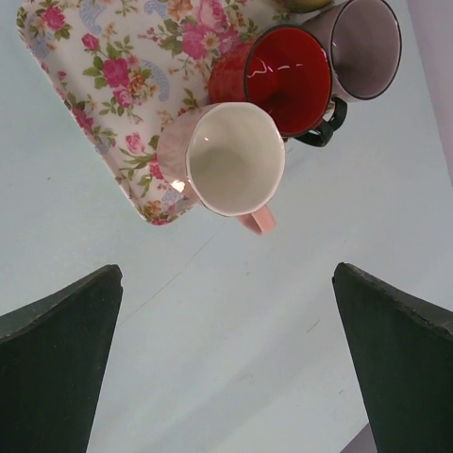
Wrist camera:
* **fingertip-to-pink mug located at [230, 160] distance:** 0.213 m
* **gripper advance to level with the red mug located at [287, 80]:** 0.261 m
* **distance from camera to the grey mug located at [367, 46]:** 0.356 m
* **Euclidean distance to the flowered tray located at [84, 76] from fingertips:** 0.254 m
